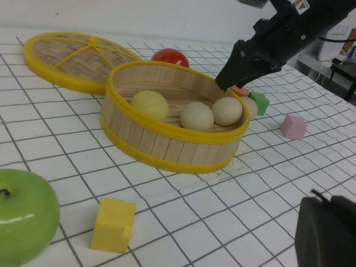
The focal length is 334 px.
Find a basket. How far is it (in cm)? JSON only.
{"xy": [163, 130], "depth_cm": 41.5}
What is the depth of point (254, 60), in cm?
46.9
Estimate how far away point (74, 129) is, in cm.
45.5
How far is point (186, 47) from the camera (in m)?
0.917
